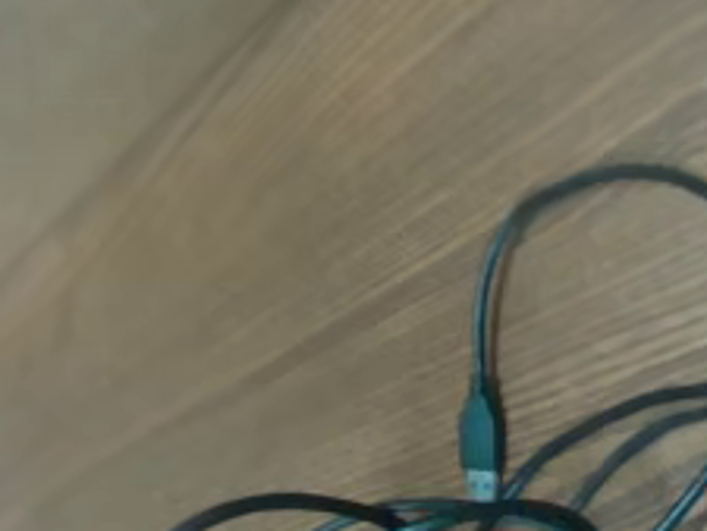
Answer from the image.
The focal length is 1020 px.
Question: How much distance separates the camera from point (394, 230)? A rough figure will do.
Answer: Roughly 44 cm.

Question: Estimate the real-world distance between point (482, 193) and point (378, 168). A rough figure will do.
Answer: I get 6 cm.

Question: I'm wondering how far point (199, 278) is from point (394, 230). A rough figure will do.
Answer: The distance is about 16 cm.

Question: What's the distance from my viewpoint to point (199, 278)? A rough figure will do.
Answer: Somewhere near 56 cm.

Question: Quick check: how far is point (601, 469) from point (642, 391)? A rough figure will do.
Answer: Just about 3 cm.

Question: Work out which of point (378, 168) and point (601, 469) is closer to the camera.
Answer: Point (601, 469) is nearer.

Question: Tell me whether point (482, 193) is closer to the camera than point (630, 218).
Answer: Nope.

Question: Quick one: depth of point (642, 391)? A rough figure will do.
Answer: Around 33 cm.

